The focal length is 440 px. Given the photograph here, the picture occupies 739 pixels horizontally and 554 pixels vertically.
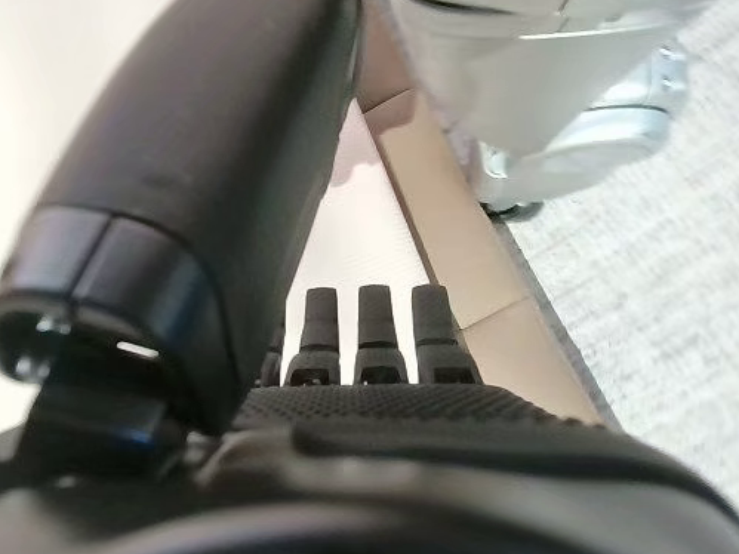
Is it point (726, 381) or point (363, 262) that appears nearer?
point (363, 262)

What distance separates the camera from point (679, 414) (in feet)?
2.066

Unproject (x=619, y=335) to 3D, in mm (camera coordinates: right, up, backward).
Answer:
(322, -76, -635)

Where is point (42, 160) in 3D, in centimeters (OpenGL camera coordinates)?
(-22.1, 7.9, -27.6)

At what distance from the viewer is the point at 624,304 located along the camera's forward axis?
63.3cm

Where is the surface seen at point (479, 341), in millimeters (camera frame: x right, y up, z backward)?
(97, -58, -421)

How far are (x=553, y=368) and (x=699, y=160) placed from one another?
1.245ft

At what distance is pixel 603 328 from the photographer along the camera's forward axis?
63.8cm

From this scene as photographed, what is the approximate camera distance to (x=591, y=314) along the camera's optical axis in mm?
640

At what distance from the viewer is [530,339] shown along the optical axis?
1.410 ft

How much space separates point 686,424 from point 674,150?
0.348 meters

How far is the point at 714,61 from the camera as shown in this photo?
23.85 inches

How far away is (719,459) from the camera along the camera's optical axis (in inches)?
24.64

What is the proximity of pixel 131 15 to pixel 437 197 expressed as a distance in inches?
11.52

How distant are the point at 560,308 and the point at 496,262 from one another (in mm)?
256

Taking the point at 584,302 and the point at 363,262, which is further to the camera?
the point at 584,302

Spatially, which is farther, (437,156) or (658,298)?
(658,298)

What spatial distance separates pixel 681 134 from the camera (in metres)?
0.615

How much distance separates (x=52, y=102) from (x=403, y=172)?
291 millimetres

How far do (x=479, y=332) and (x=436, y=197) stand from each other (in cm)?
13.1

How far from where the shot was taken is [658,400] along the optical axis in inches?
24.91
